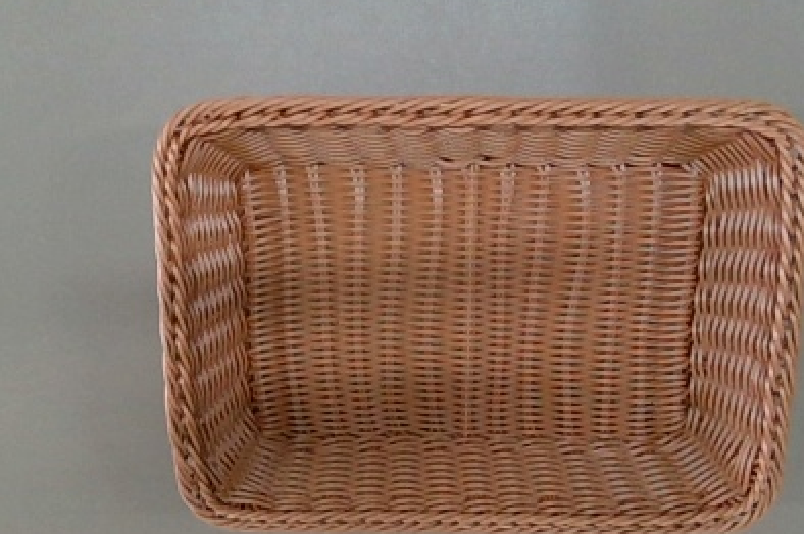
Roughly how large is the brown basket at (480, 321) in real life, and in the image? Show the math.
Actual size ≈ 33.9 cm
Edges: (161, 310), (798, 320)
Size in pixels = sqrt((798 - 161)^2 + (320 - 310)^2) = 637 px
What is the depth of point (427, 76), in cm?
46.1
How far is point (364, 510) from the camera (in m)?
0.448
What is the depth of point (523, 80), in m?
0.460
